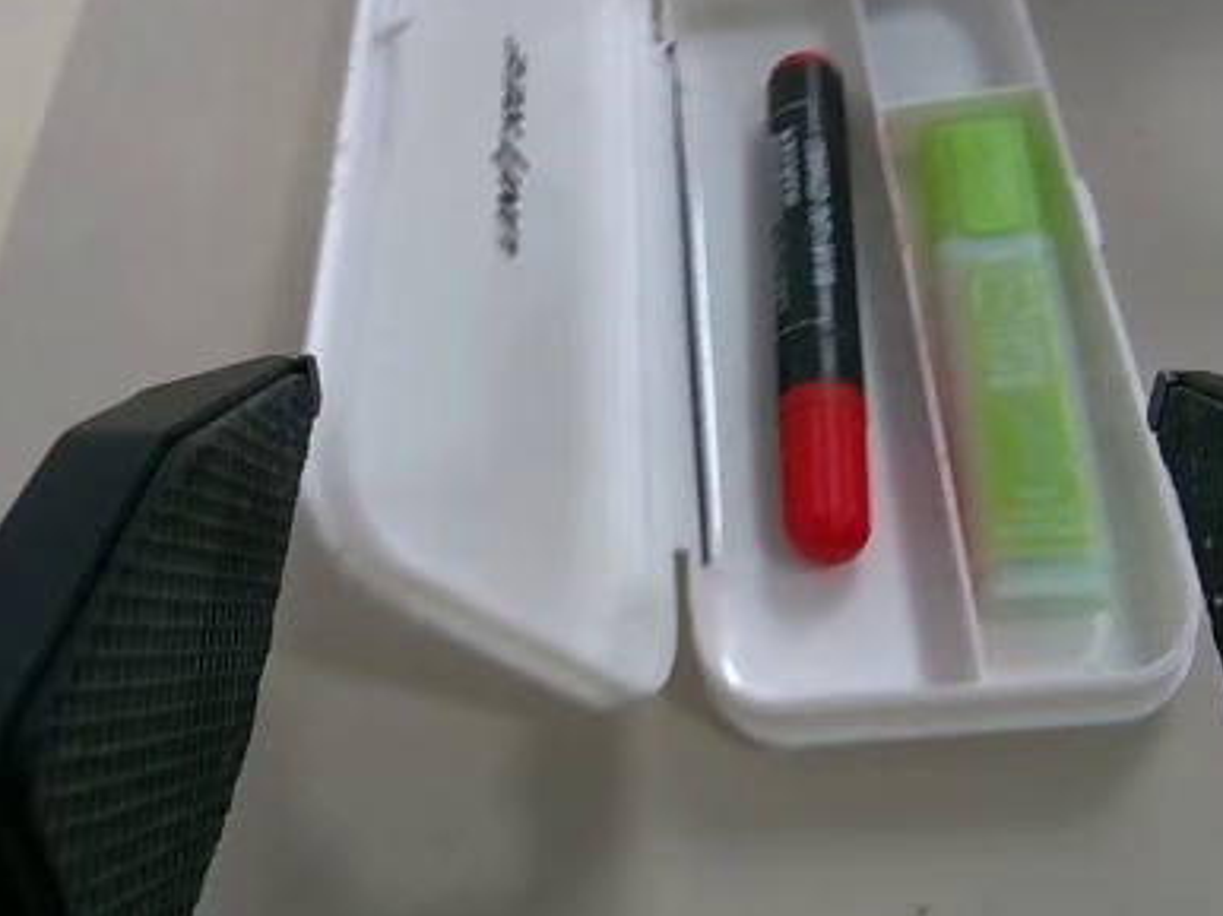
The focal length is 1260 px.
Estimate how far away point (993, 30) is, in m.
0.296
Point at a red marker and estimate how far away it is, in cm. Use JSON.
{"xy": [809, 324], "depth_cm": 24.8}
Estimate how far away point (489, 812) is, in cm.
22.0
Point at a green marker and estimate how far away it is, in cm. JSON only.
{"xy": [1009, 356], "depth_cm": 23.9}
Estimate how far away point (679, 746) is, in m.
0.221
